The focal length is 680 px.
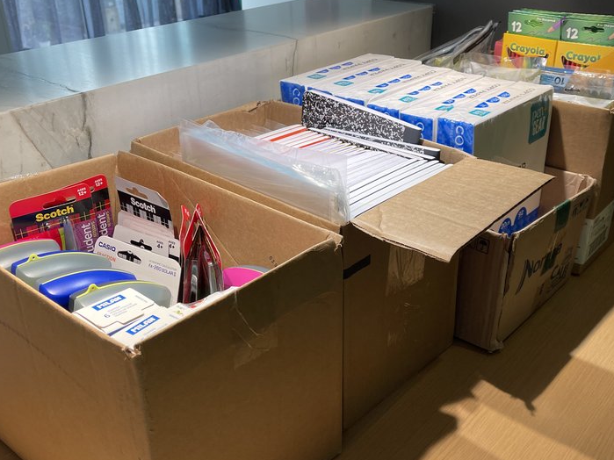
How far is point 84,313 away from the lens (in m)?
0.61

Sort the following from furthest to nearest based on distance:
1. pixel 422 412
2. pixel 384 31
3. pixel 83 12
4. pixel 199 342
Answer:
pixel 83 12 → pixel 384 31 → pixel 422 412 → pixel 199 342

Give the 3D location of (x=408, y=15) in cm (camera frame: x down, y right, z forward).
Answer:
(-44, 21, 140)

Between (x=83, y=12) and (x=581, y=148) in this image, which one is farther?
(x=83, y=12)

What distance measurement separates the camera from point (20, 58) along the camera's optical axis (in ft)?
3.67

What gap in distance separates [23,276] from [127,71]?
416 millimetres

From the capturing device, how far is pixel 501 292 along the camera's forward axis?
94 centimetres

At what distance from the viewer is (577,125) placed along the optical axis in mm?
1102

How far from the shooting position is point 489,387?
0.92 m

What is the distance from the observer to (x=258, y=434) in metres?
0.68

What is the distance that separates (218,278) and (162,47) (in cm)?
54

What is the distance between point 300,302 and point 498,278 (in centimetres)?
38

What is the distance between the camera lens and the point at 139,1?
4248mm

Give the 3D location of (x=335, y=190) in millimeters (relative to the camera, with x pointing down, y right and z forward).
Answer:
(-42, 31, 740)

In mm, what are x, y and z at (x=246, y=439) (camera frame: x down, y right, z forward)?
(207, -60, 669)

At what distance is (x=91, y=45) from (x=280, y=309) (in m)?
0.76

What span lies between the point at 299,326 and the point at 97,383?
0.65ft

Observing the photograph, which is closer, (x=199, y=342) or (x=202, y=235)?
(x=199, y=342)

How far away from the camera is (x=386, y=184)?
834 millimetres

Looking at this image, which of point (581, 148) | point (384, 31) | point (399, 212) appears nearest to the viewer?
point (399, 212)

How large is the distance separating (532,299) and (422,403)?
0.28m

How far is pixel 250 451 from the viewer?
2.23ft

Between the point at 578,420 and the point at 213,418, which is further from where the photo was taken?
the point at 578,420
